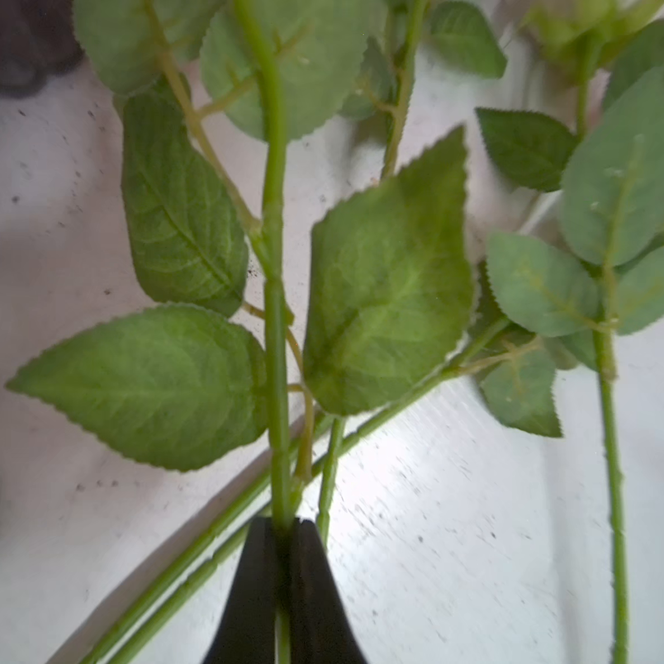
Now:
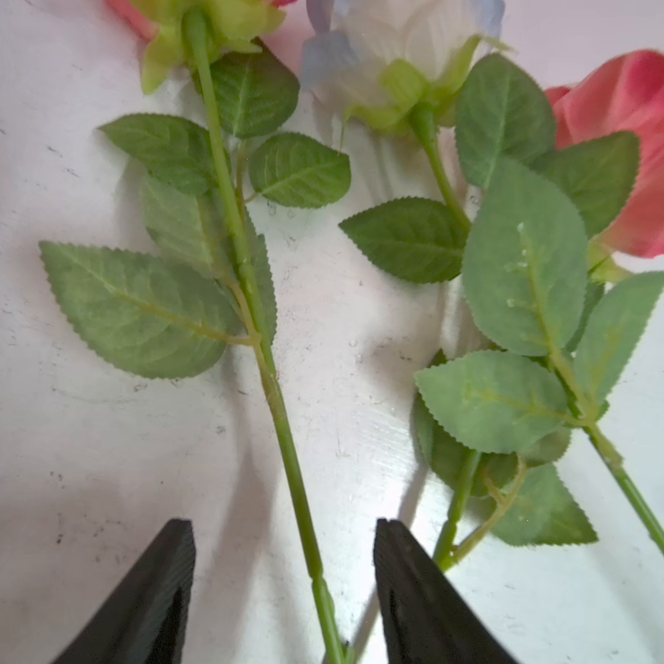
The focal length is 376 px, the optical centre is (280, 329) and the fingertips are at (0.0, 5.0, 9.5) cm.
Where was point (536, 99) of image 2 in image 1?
out of view
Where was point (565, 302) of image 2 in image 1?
[636, 230]
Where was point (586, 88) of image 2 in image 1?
out of view
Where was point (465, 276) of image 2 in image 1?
[569, 170]
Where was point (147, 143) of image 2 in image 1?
out of view
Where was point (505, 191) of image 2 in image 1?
[641, 100]
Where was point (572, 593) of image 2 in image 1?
[517, 478]
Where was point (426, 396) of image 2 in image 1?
[489, 253]
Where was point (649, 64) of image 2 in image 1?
out of view
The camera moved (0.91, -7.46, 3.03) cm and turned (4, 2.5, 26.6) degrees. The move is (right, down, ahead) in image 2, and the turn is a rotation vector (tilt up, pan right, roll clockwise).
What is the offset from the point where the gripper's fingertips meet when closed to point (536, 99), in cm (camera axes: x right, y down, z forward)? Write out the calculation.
Same point in image 1: out of view, so can't triangulate
Depth ≈ 14.7 cm
Right of the camera ≈ 10.1 cm
Down from the camera ≈ -8.4 cm
Offset = (right, down, depth) - fingertips = (10.1, -8.4, 14.7) - (0.0, 5.0, 9.5) = (10.1, -13.4, 5.2) cm
If I closed now, would that point be between the fingertips? no
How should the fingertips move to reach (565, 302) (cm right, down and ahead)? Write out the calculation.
Same point in image 1: (636, 230)
Lens distortion: small
With the camera's turn undone = (636, 230) rotated by (-4, -2.5, -26.6) degrees = (527, 125)
Parallax in y = 125 - 302 = -177 px
Pixels from centre = 125 - 329 = -204 px
Depth = (focal length × move down - pixels from centre × move ahead) / parallax = (376 × (-7.46) - (-204) × 3.03) / (-177) = (-2804.96 - (-618.12)) / (-177) = -2186.84 / (-177) = 12.4 cm
Right of the camera = (x - centre x) × depth / focal length = (565 - 280) × 12.4 / 376 = 9.4 cm
Down from the camera = (y - centre y) × depth / focal length = (302 - 329) × 12.4 / 376 = -0.9 cm
Offset = (right, down, depth) - fingertips = (9.4, -0.9, 12.4) - (0.0, 5.0, 9.5) = (9.4, -5.9, 2.9) cm
If I closed now, would that point be between the fingertips? no
